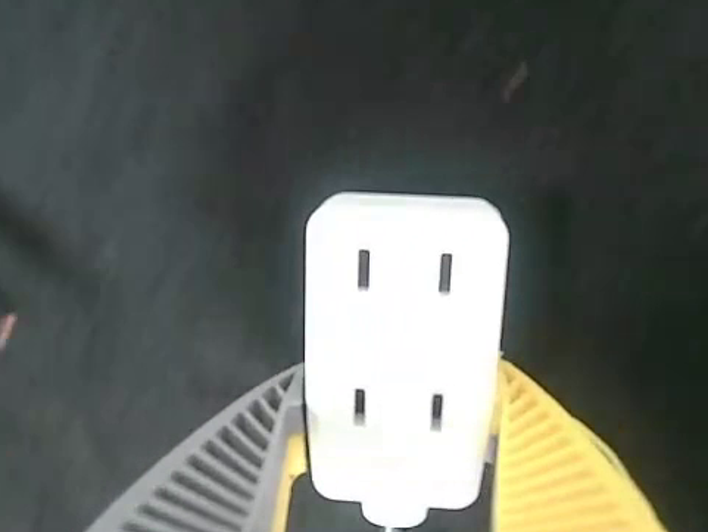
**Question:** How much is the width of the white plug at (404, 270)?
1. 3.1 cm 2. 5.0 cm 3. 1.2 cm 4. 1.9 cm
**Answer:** 1

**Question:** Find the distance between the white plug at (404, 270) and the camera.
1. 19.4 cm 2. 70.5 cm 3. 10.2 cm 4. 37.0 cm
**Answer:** 3

